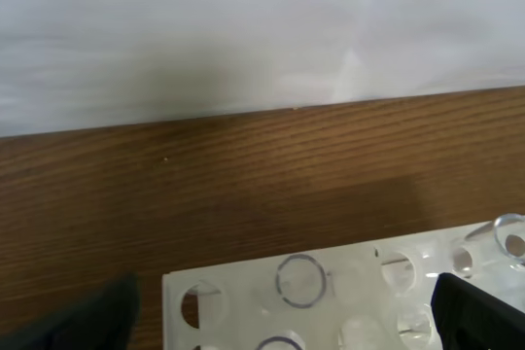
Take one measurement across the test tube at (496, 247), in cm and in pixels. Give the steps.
Actual span ~ 2.1 cm
Opposite edges: (491, 221), (500, 265)
Span in pixels = sqrt((500 - 491)**2 + (265 - 221)**2) = 45 px
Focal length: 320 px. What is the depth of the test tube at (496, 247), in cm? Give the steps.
Depth = focal length * actual span / span in pixels = 320 * 2.1 / 45 = 14.9 cm
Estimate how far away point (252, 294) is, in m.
0.133
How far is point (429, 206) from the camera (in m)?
0.250
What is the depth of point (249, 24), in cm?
19.6
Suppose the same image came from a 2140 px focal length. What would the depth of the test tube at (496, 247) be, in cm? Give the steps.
Depth = focal length * actual span / span in pixels = 2140 * 2.1 / 45 = 99.9 cm
